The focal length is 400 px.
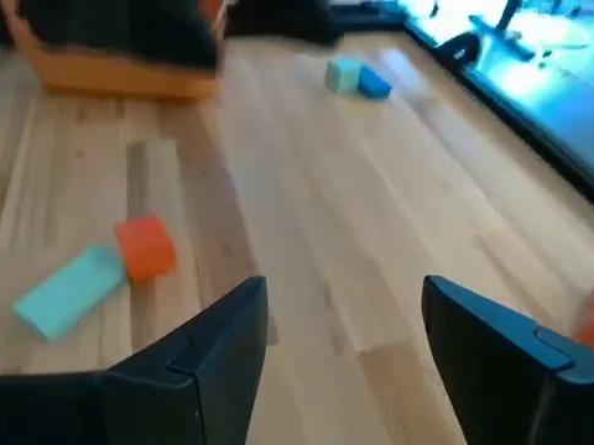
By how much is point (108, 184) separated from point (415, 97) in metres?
0.36

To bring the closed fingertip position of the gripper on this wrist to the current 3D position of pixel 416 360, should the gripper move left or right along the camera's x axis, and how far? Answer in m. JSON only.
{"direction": "right", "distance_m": 0.061}

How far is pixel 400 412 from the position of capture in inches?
9.02

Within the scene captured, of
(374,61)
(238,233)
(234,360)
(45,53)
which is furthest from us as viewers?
(374,61)

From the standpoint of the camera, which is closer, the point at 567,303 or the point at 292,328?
the point at 292,328

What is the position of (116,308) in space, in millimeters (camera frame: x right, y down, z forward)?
(-116, 55, 262)

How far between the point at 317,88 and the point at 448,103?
160mm

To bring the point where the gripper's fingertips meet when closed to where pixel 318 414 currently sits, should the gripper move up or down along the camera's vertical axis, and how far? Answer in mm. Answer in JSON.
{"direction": "down", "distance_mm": 90}

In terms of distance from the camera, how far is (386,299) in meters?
0.28

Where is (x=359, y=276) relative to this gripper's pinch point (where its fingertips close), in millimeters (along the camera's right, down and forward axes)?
(31, 21, 185)

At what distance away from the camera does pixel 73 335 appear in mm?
247

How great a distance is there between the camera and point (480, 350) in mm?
75

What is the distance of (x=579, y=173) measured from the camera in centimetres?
38.0

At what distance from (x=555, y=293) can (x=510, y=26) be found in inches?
137.58

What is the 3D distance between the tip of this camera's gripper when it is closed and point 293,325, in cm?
16.2

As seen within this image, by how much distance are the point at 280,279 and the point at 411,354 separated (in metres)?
0.10

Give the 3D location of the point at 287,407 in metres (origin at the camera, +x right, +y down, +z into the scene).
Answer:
(-0.005, 0.105, 0.227)

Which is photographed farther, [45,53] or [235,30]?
[235,30]

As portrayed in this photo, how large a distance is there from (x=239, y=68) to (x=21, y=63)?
243mm

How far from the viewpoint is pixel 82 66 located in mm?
399

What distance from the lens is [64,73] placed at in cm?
40.6

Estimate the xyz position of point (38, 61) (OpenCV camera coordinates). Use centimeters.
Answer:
(-25.0, -15.6, 39.6)

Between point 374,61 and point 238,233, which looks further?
point 374,61

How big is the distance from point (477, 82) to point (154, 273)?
0.45 m

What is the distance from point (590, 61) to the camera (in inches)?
108.68

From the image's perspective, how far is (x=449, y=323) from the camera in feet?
0.28

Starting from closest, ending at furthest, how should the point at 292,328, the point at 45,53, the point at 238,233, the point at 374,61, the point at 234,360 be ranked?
the point at 234,360, the point at 292,328, the point at 238,233, the point at 45,53, the point at 374,61
